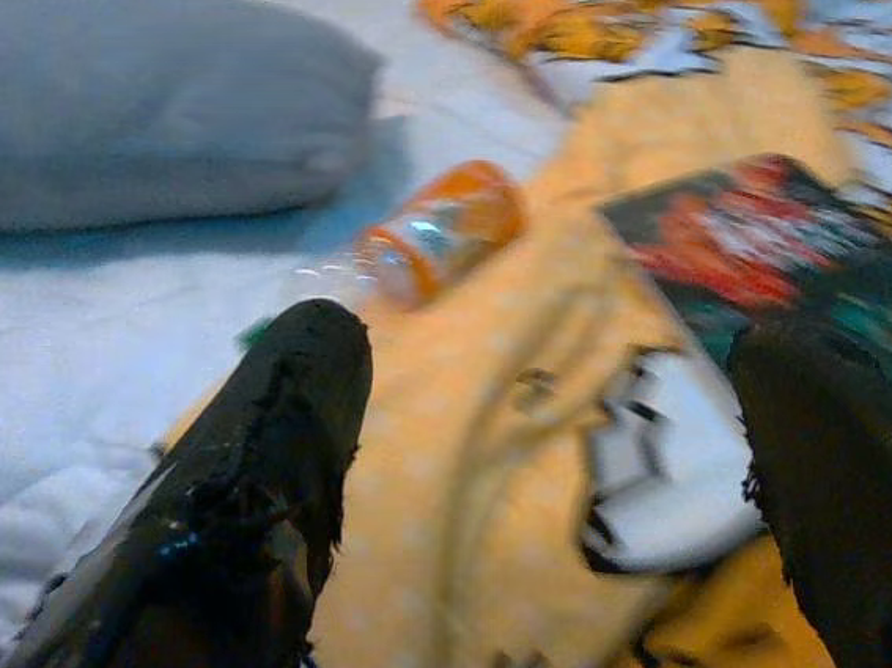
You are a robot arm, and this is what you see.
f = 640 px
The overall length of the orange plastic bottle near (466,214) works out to 4.0 in.
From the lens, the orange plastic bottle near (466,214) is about 14.7 in away.
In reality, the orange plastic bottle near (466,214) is 2.1 in wide.
